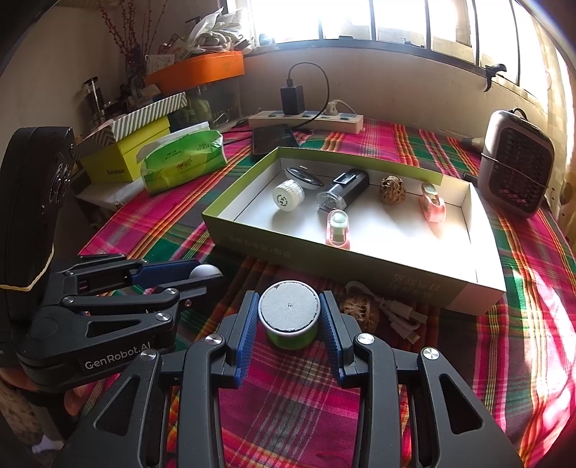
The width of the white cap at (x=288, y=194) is 0.030 m.
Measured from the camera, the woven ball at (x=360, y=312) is 0.116 m away.
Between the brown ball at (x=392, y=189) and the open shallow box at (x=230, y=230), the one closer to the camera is the open shallow box.
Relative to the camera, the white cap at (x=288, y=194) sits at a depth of 0.202 m.
